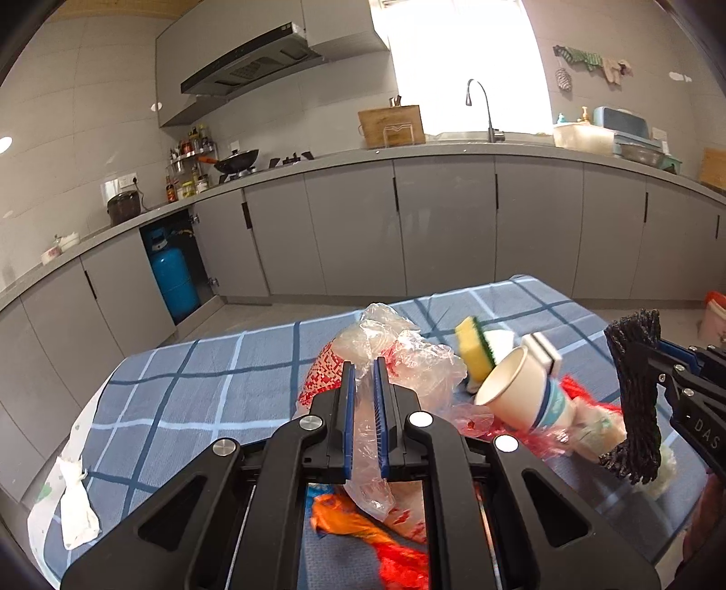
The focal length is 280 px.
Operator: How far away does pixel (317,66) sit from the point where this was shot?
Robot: It's about 1363 mm away.
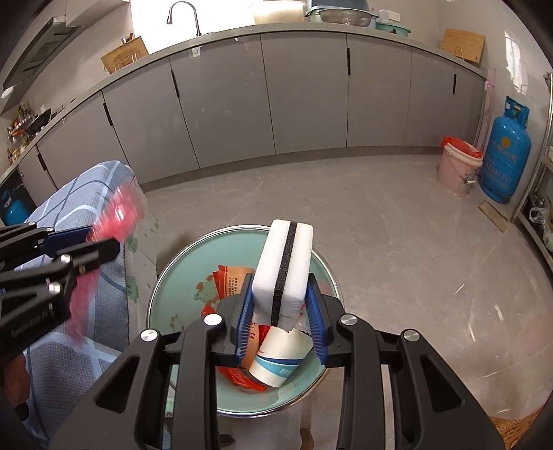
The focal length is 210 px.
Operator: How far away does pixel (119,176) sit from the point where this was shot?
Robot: It's about 402 mm away.
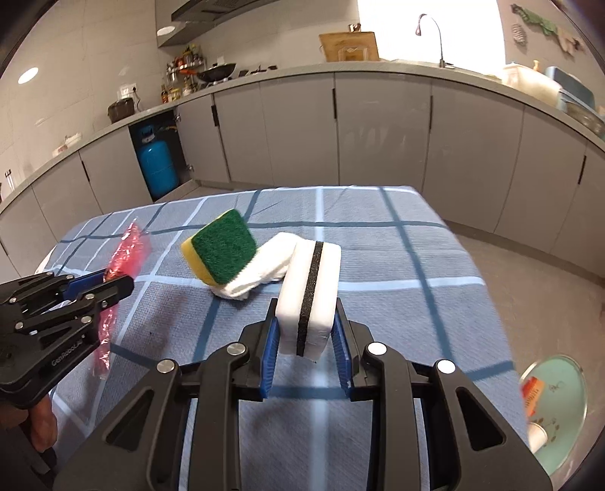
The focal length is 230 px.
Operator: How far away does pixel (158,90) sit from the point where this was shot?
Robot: It's about 1519 mm away.
